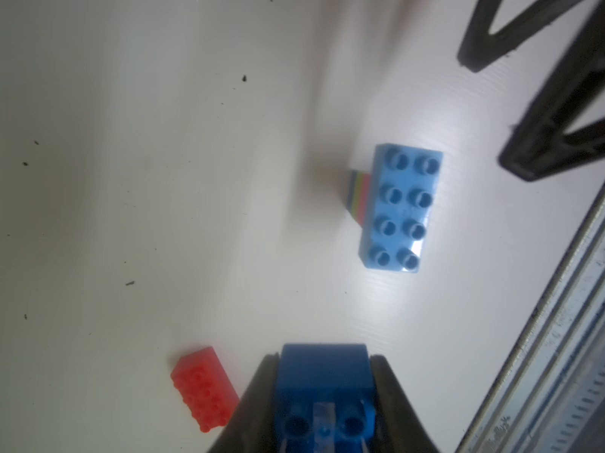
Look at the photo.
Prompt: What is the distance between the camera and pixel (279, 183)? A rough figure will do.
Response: 20 centimeters.

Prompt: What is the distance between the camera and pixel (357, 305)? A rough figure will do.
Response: 23 centimeters.

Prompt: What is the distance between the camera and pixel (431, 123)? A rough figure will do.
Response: 19 centimeters.

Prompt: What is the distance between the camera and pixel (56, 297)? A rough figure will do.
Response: 22 centimeters.

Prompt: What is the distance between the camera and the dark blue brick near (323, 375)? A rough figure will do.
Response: 8 centimeters.

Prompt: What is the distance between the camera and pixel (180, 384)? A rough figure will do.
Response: 22 centimeters.

